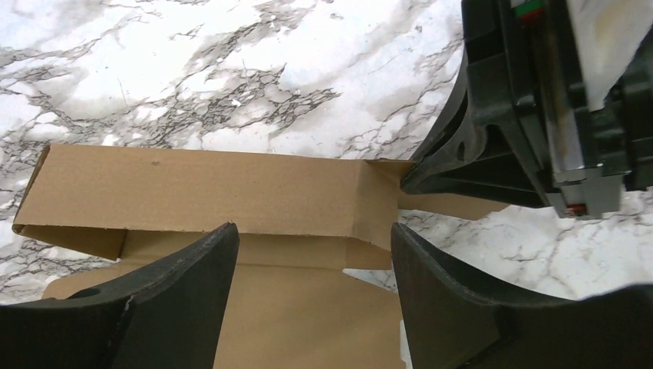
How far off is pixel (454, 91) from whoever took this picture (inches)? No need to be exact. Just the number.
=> 6
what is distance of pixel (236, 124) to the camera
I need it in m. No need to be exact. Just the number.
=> 0.29
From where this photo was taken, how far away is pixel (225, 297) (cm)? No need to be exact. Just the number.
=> 13
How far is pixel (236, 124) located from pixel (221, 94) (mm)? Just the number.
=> 33
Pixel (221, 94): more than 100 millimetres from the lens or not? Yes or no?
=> Yes.
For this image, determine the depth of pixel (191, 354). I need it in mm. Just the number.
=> 97
